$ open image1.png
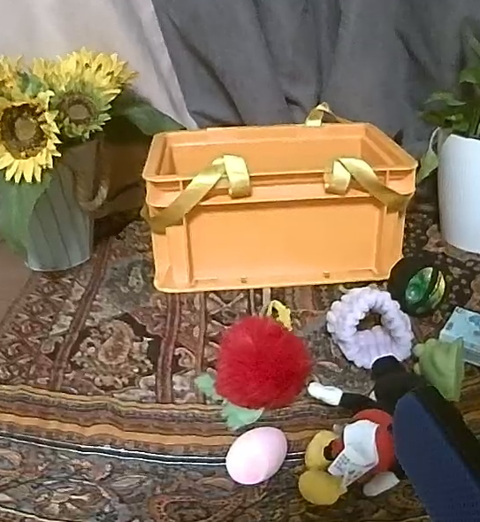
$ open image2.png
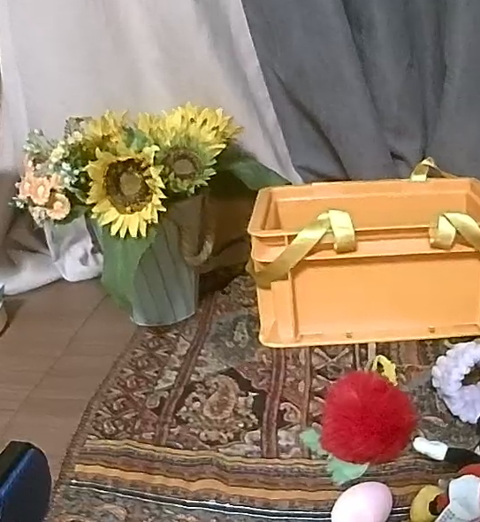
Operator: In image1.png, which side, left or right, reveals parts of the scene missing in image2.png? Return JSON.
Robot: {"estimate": "right"}
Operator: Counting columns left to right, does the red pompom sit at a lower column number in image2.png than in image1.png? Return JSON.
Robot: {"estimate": "no"}
